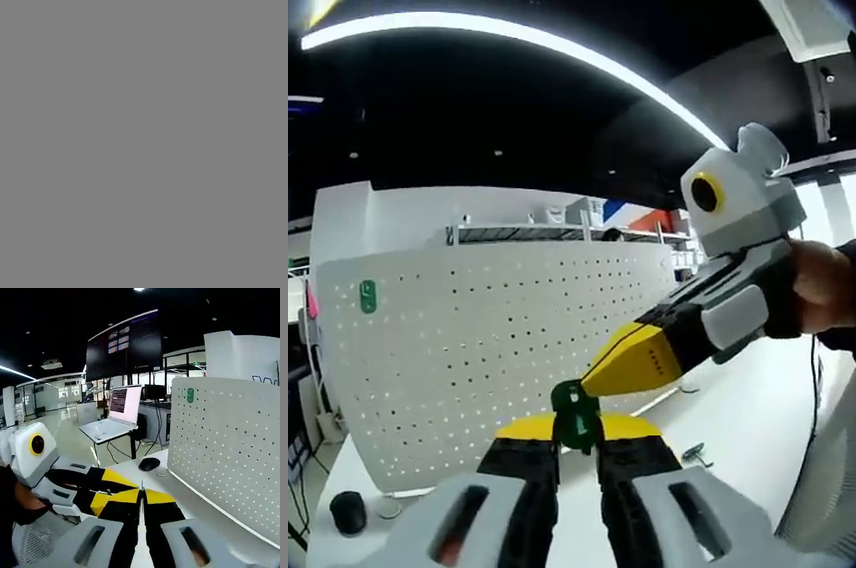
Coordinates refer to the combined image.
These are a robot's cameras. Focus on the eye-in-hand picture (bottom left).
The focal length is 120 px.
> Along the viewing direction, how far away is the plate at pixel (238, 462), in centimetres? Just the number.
22.1
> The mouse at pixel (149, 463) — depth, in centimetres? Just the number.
52.6
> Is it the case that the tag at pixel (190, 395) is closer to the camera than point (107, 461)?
Yes.
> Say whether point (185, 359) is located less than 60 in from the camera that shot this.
No.
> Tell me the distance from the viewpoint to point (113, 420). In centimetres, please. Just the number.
85.5
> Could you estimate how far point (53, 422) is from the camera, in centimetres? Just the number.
433.2
